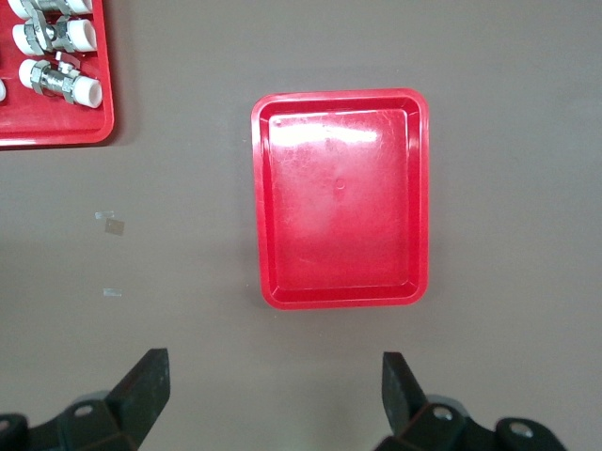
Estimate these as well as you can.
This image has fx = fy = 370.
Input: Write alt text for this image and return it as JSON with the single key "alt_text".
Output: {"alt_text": "Overhead view of an empty red tray on a grey surface, a second red tray of metal fittings with white ends in the top left corner, and black gripper fingers along the bottom edge."}
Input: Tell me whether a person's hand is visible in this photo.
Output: No, there isn't one.
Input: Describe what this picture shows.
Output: An empty red tray sits on a plain grey surface, with part of another red tray holding metal fittings with white ends at the top left and two black gripper fingers at the bottom.
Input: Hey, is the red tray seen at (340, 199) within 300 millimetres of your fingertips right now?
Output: No.
